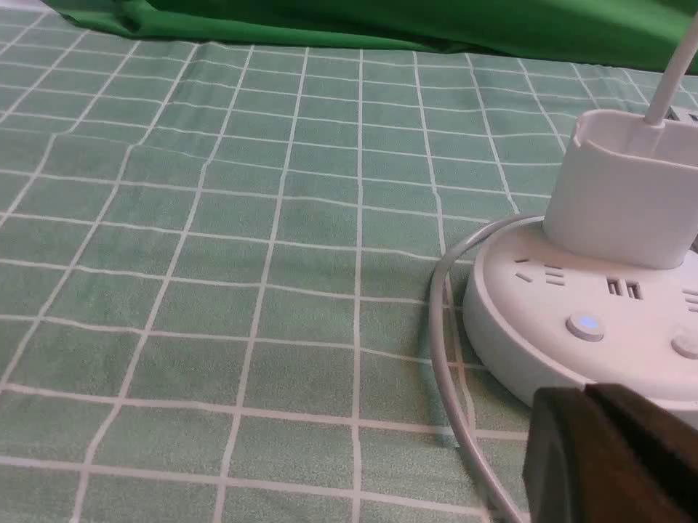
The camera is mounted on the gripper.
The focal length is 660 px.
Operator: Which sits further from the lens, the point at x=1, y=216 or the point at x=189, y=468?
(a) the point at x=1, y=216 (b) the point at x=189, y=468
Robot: a
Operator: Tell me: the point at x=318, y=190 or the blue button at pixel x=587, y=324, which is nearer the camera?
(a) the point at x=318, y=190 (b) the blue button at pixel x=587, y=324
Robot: b
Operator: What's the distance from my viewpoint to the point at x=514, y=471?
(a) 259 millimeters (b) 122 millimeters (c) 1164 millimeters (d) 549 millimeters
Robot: a
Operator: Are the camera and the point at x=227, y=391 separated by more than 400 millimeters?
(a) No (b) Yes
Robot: a
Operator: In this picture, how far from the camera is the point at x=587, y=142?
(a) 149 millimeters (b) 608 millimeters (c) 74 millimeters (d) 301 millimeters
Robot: d
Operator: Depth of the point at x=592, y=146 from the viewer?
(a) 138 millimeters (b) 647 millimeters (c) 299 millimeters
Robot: c
